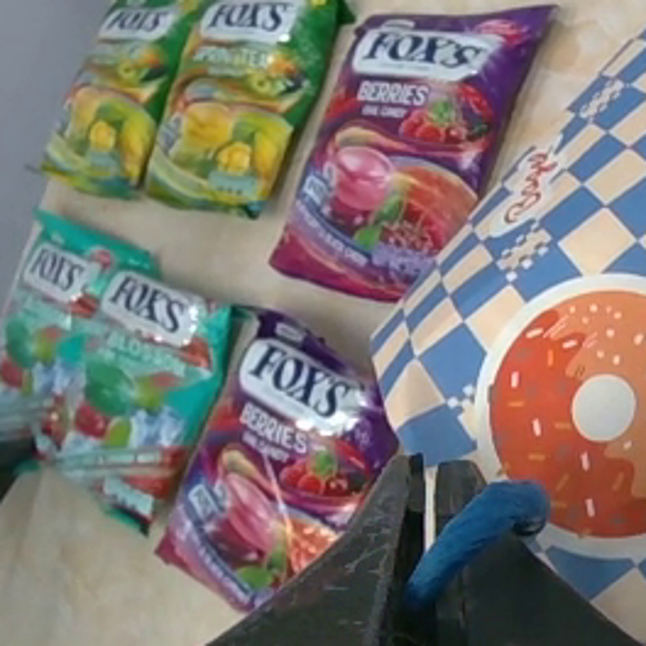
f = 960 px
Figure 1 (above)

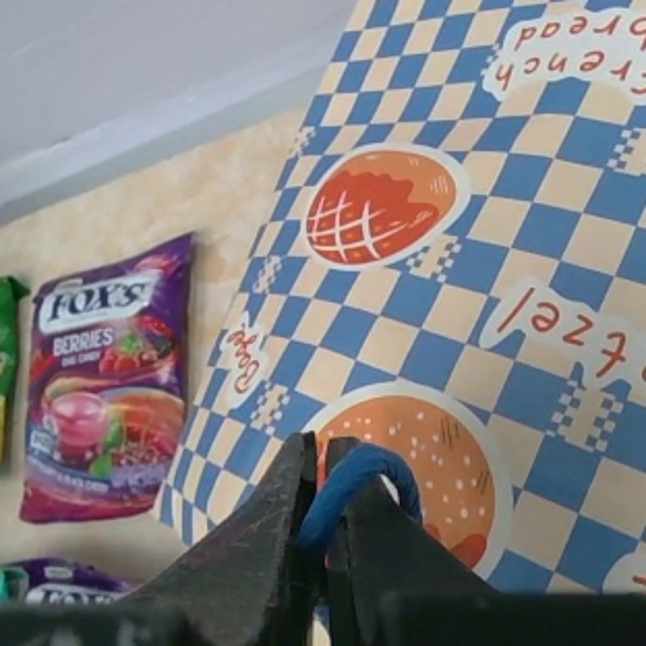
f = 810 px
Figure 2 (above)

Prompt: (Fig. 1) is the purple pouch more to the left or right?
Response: Right.

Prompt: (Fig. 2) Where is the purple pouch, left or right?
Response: Left.

